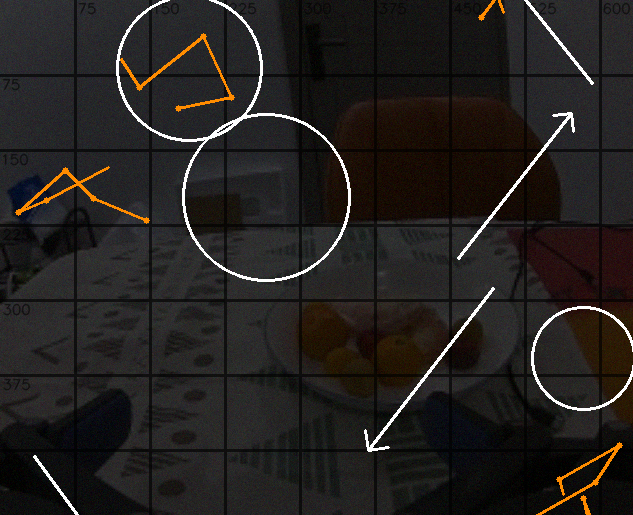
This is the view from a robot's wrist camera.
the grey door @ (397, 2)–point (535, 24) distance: 0.536 metres
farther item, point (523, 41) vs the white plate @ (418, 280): point (523, 41)
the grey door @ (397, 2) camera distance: 1.552 metres
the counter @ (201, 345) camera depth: 0.404 metres
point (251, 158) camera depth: 1.824 metres
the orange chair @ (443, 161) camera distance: 0.876 metres
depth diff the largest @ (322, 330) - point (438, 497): 0.291 metres
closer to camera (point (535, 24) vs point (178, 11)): point (535, 24)
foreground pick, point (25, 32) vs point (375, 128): point (375, 128)
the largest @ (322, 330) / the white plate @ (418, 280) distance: 0.125 metres
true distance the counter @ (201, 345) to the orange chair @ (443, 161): 0.652 metres
